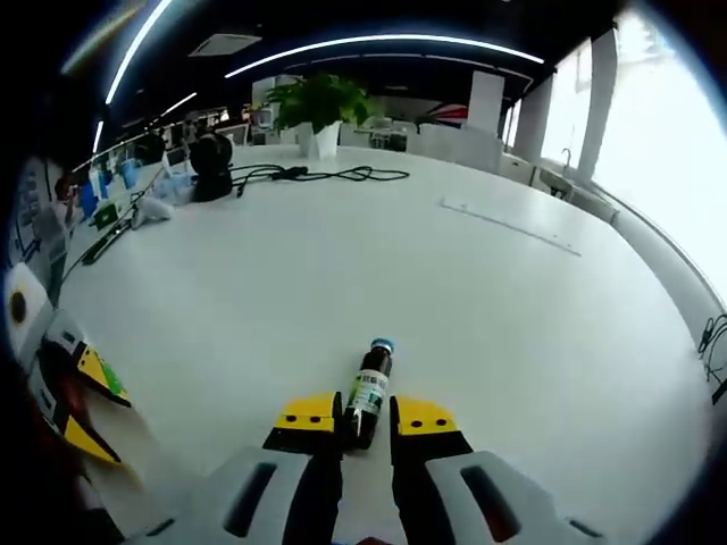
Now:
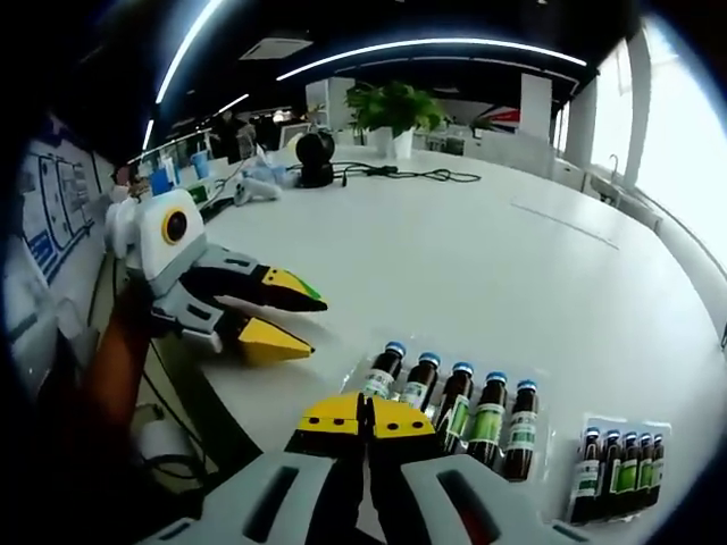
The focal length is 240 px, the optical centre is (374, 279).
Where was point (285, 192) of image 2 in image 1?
[177, 209]
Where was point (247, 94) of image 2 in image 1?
[195, 93]
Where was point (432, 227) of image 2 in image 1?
[313, 250]
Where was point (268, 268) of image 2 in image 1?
[85, 347]
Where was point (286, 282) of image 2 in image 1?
[93, 369]
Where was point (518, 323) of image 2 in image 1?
hidden
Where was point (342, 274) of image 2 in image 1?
[178, 334]
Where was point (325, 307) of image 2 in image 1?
[127, 402]
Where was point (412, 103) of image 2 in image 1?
[337, 96]
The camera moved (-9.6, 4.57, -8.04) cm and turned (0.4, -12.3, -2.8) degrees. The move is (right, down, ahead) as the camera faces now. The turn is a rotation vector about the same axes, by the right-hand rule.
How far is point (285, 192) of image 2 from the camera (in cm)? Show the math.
Match in image 1: (177, 209)
Lens distortion: too large to triangulate
Depth ≈ 52.4 cm
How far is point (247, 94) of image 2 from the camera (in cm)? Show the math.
Match in image 1: (195, 93)
Lens distortion: too large to triangulate
Depth ≈ 402.0 cm
